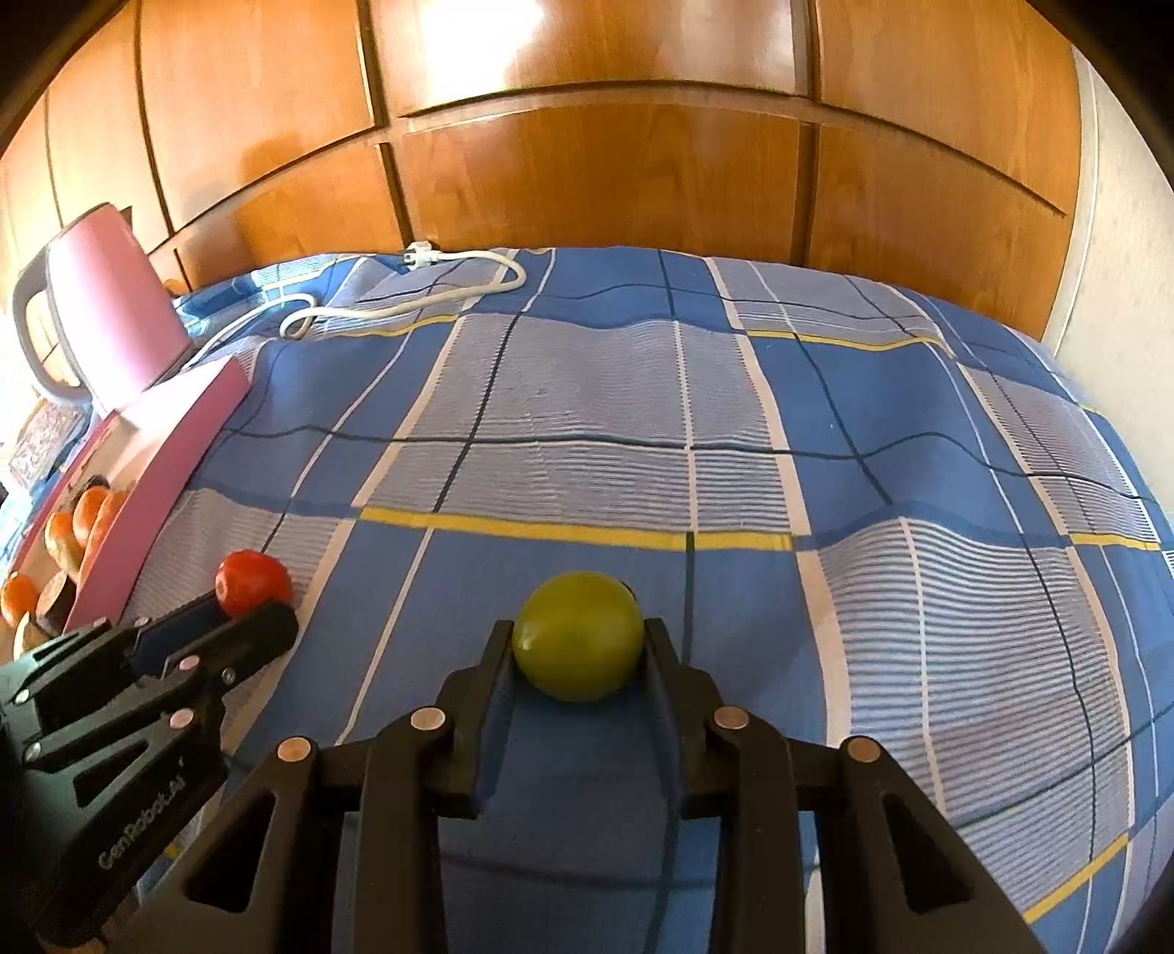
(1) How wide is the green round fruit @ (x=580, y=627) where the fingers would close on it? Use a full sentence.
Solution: A grasp on the green round fruit @ (x=580, y=627) requires a jaw opening of about 31 mm.
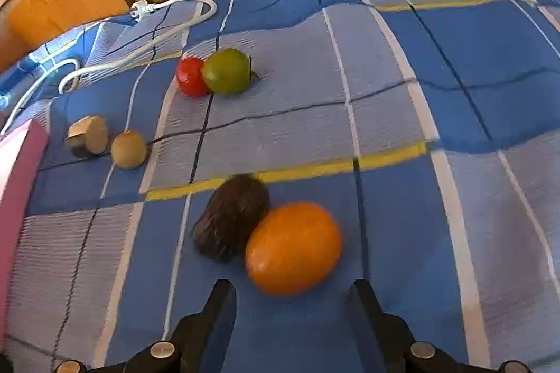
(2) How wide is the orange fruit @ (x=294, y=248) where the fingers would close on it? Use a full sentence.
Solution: A grasp on the orange fruit @ (x=294, y=248) requires a jaw opening of about 38 mm.
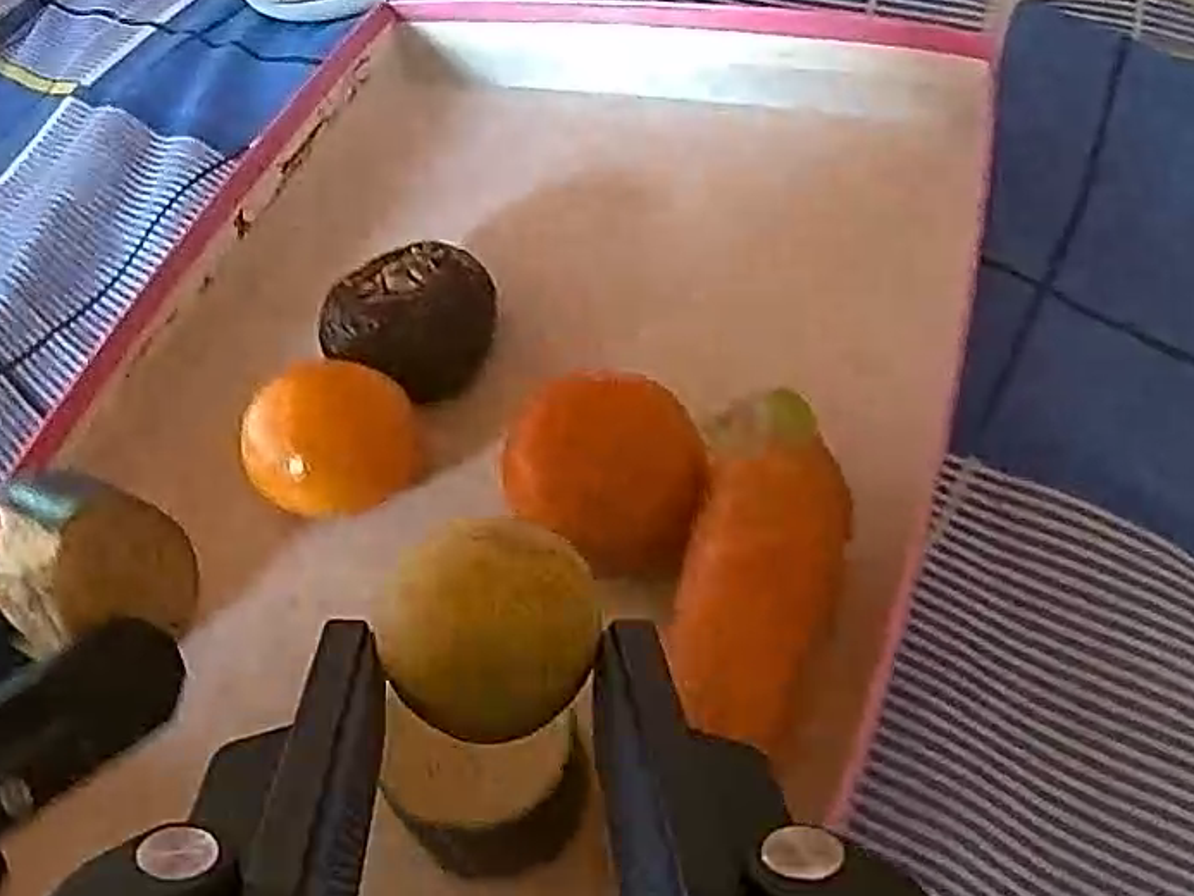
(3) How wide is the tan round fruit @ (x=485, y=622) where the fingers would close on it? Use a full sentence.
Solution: A grasp on the tan round fruit @ (x=485, y=622) requires a jaw opening of about 24 mm.
